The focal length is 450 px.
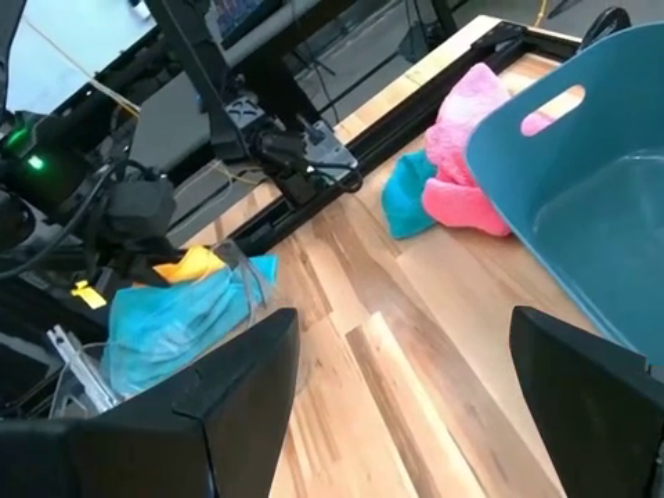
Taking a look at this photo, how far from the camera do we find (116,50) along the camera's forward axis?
2.870 m

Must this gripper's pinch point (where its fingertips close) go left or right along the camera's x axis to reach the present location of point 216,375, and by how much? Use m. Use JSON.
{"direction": "left", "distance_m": 0.037}

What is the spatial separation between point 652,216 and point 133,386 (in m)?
0.615

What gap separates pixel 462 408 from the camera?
0.352m

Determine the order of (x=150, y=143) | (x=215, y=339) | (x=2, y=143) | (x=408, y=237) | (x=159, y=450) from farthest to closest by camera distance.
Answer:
(x=150, y=143), (x=215, y=339), (x=408, y=237), (x=2, y=143), (x=159, y=450)

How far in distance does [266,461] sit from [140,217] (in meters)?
0.407

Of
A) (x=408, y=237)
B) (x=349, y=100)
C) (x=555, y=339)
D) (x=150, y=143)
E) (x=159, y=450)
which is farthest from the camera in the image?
(x=349, y=100)

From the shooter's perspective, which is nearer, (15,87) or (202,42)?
(202,42)

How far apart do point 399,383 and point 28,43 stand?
10.554 ft

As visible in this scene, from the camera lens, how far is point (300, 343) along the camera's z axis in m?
0.501

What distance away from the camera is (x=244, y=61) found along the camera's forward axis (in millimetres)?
852

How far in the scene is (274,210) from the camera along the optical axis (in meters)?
0.686

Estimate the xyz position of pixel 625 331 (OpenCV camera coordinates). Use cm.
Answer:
(21.8, 6.1, 31.4)

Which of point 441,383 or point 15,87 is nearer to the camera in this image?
point 441,383

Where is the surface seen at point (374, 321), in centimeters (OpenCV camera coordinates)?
(4.4, 7.5, 46.2)

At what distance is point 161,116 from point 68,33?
6.876 feet

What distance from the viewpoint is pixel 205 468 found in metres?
0.060

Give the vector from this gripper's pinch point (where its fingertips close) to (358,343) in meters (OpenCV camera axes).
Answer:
(0.009, 0.077, 0.346)

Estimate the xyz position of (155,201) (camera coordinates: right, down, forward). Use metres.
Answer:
(-0.171, -0.047, 0.453)

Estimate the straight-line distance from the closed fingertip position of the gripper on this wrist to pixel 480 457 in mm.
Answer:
269

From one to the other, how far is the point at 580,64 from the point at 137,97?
3163 mm

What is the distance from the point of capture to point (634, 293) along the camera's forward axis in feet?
1.069

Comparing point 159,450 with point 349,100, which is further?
point 349,100

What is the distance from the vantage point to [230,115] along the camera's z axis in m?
0.534

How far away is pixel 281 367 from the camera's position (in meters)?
0.089

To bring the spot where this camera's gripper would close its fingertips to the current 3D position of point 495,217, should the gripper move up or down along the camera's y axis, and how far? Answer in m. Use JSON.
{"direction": "up", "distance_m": 0.048}

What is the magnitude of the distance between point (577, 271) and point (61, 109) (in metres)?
3.322
